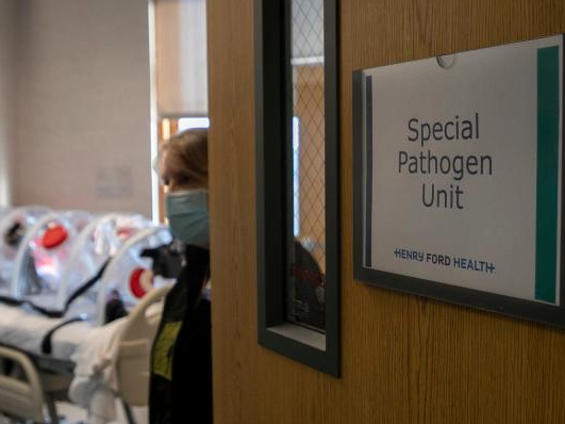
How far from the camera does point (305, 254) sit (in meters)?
1.01

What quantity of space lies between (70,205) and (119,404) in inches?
76.1

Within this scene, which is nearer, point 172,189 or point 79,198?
point 172,189

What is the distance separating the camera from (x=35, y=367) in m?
2.98

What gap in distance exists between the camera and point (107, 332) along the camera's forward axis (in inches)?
105

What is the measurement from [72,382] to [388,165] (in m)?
2.26

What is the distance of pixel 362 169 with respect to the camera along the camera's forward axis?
2.62ft

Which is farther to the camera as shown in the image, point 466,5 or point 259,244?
point 259,244

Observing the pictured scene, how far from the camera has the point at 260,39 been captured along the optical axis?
988 millimetres

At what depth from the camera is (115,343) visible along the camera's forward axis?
263 centimetres

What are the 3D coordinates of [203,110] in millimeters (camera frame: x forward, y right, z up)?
(5650, -614, 789)

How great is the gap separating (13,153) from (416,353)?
5416 mm

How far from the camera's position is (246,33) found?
1.03 metres

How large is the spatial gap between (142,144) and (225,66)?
4596mm

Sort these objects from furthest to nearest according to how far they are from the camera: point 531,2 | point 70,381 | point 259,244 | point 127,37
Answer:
point 127,37
point 70,381
point 259,244
point 531,2

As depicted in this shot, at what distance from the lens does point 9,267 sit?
375 centimetres

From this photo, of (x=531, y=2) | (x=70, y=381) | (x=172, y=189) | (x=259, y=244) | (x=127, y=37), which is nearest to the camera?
(x=531, y=2)

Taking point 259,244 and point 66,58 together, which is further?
point 66,58

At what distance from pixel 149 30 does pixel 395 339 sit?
16.9ft

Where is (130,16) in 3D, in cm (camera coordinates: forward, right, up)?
(558, -117, 149)

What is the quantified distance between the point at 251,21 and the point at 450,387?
0.57 metres

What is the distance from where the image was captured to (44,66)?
5662 mm

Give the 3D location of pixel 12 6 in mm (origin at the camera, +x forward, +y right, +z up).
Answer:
(5607, -2085, 1577)
